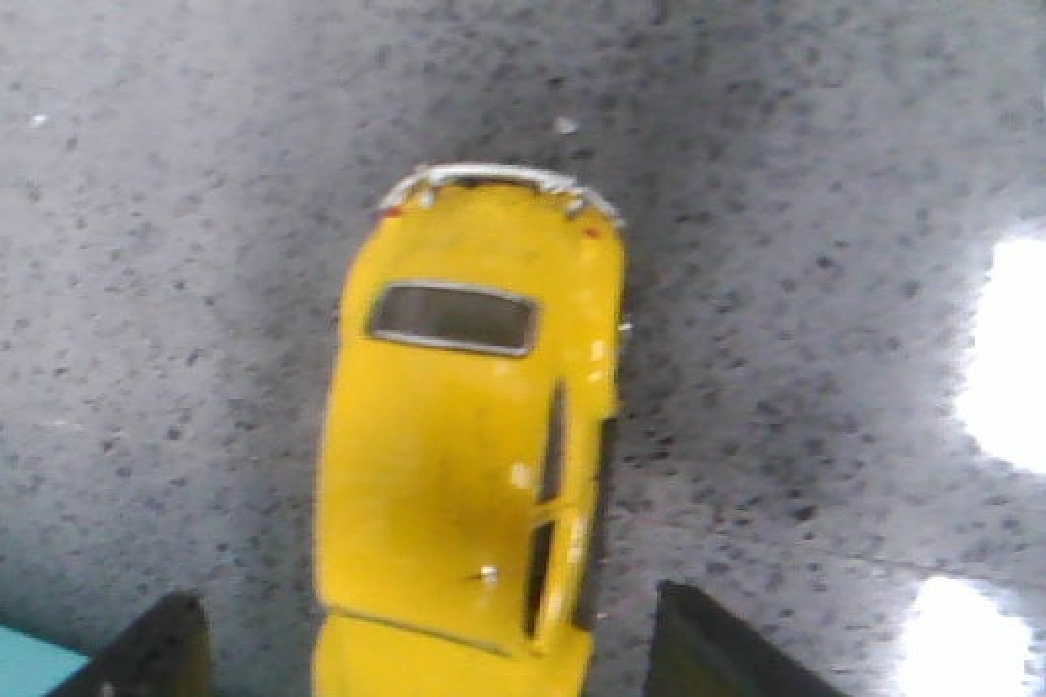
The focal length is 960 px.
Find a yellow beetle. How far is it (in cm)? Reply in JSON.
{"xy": [471, 401], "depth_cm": 13.2}
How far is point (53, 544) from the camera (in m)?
0.21
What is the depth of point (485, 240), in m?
0.14
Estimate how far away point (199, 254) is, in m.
0.18
